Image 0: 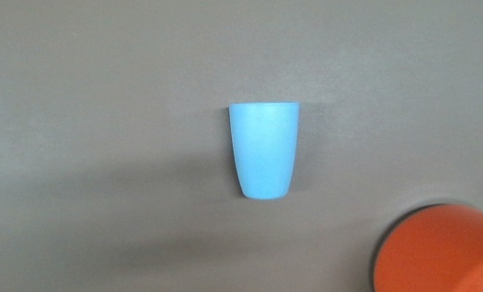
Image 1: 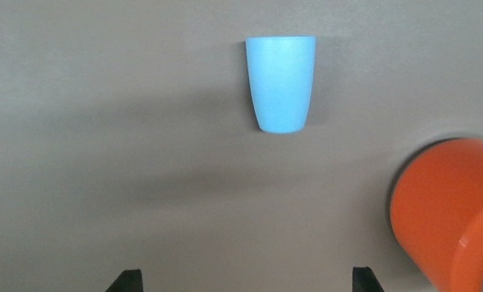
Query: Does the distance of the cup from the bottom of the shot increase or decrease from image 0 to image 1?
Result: Increase
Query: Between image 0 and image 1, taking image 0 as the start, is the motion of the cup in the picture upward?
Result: Yes
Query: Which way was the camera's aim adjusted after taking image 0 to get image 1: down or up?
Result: Down
